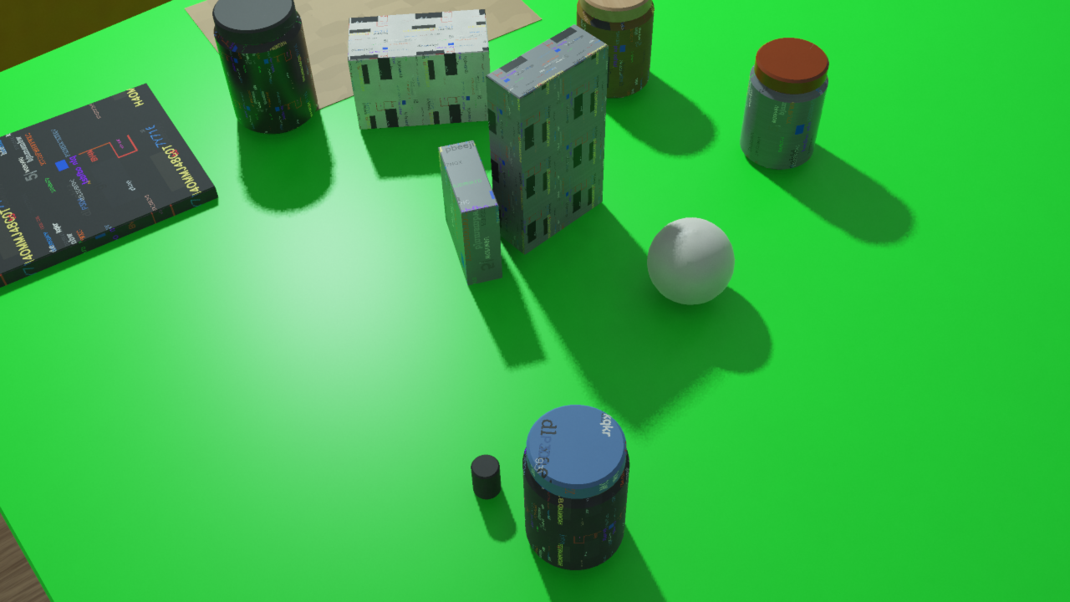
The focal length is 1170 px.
> What's nearer the camera in this picture, point (844, 256) or the jar at (575, 487)? Tell me briefly.
The closer one is the jar at (575, 487).
> Is the separation between the cylinder at (486, 477) and the camera under 1700 millimetres? True or false?
True.
> Using depth, how far is the jar at (575, 487) from the ball at (690, 261) (millimetres)? Tell me briefly.
Around 242 millimetres, point to point.
